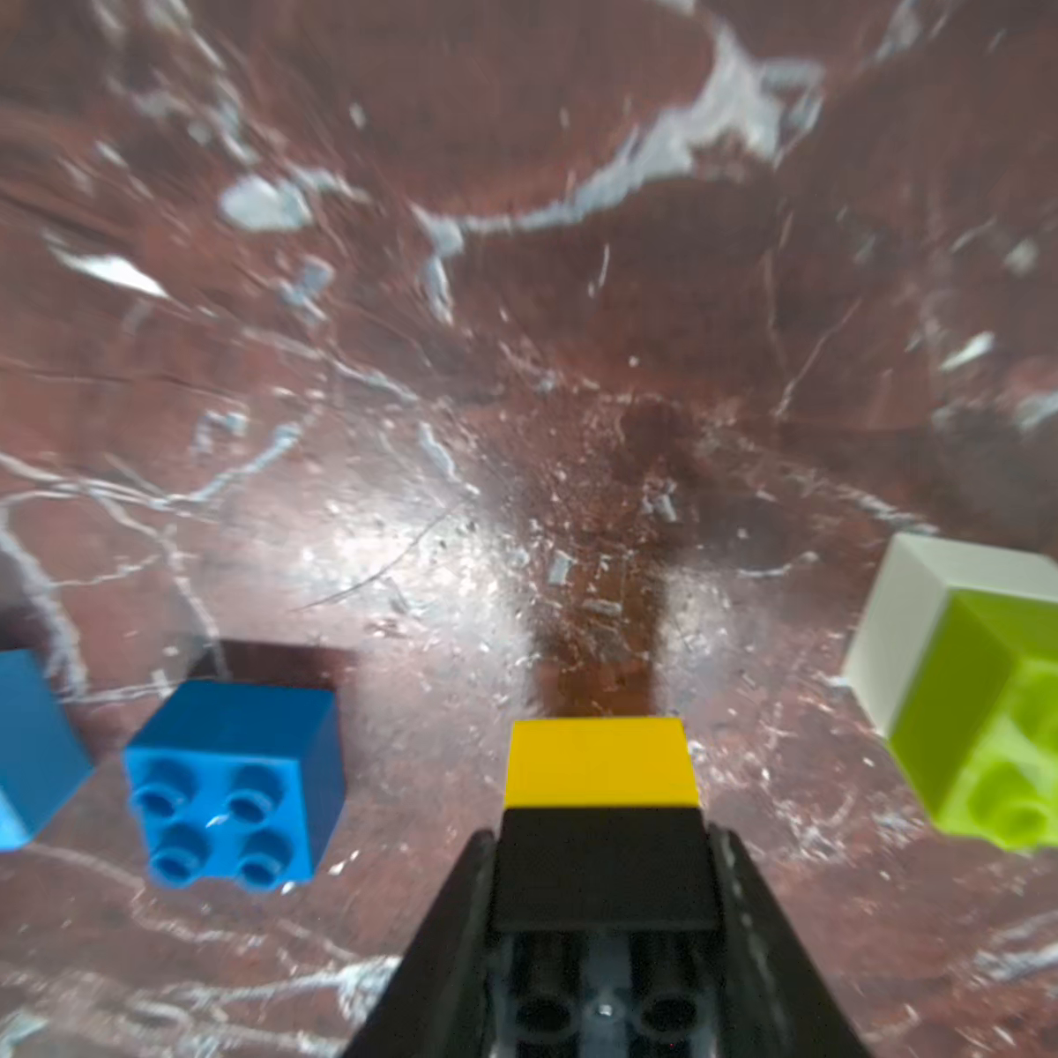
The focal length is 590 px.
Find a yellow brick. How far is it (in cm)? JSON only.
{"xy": [598, 760], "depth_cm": 9.9}
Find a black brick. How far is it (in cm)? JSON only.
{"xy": [607, 870], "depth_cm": 8.1}
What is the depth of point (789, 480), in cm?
11.2
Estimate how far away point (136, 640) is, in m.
0.124
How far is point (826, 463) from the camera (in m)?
0.111
